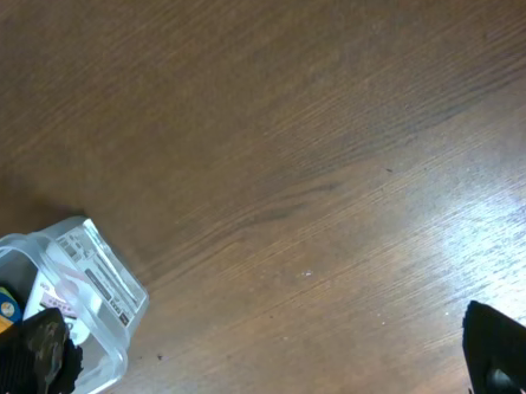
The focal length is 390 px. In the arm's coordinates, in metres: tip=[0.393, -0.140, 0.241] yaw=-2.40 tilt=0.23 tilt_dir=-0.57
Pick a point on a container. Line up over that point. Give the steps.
Container: at (66, 251)
Going straight down, the gripper lands at: (269, 171)
Gap right in the image ≈ -0.158 m
Gap up in the image ≈ -0.055 m
Image right, in the arm's axes = (cos(yaw), sin(yaw)) = (cos(-2.40), sin(-2.40)) = (-0.737, -0.675)
Image up, in the arm's axes = (-sin(yaw), cos(yaw)) = (0.675, -0.737)
Move = gap right × image right + gap up × image up = -0.158 × (-0.737, -0.675) + (-0.055) × (0.675, -0.737) = (0.079, 0.147) m
Goal = tip + move = (0.393, -0.140) + (0.079, 0.147) = (0.472, 0.007) m
Distance to move = √(0.079² + 0.147²) = 0.167 m
Lined up before the move (within 0.02 m)? 0.167 ≥ 0.02, so no
